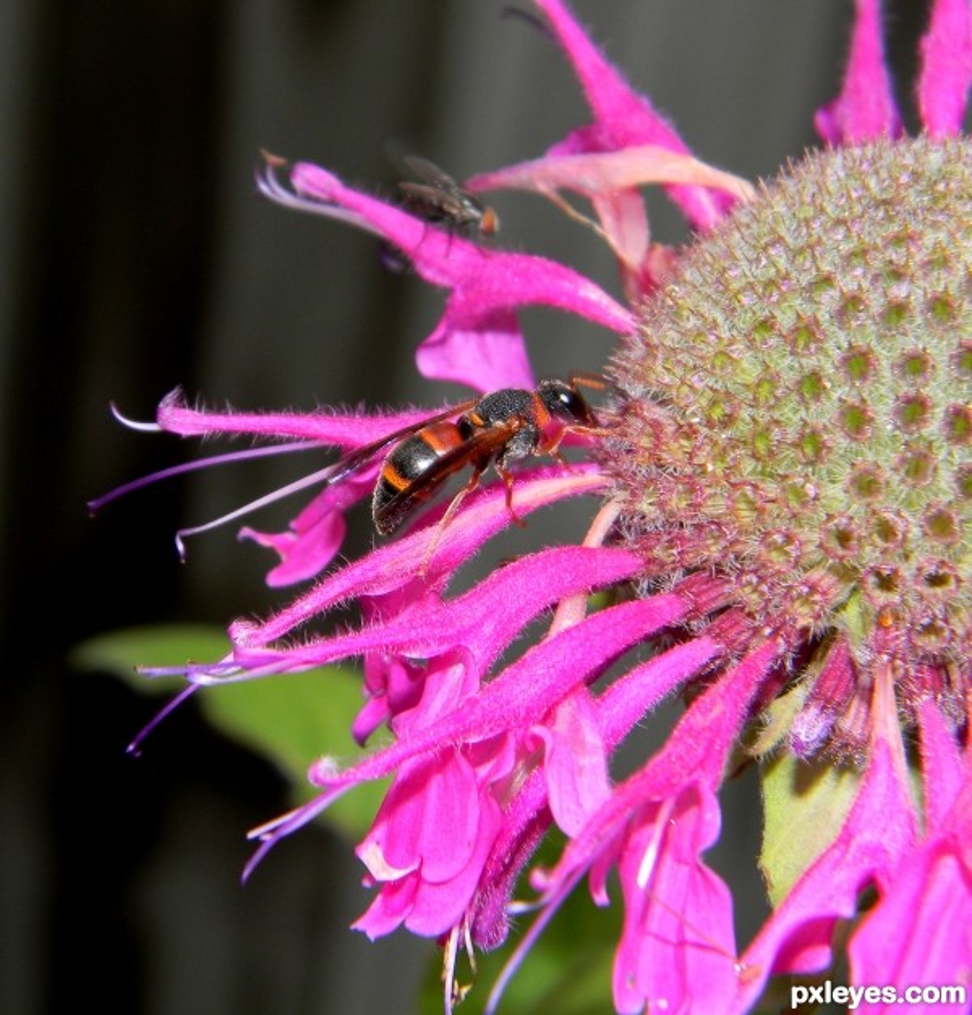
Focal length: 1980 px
Input: will need to grip the bumpy green center, how wide is it
I need it in cm. Use a full sentence.
Output: Edge to edge, the bumpy green center spans 2.0 cm.
Input: How far from the bumpy green center @ <820, 402> is the wasp @ <472, 445>? I need it in cm. Use a full sentence.
Output: The straight-line distance between the wasp @ <472, 445> and the bumpy green center @ <820, 402> is 1.4 cm.
Input: whats closer to the camera the green leaf @ <253, 706> or the bumpy green center
Use a full sentence.
Output: When the green leaf @ <253, 706> and the bumpy green center are compared by distance to the camera, the closer is the bumpy green center.
Input: Give the depth of the green sepal @ <801, 814> relative to the camera. I need it in cm. Use a full sentence.
Output: The distance from the camera to the green sepal @ <801, 814> is 7.8 cm.
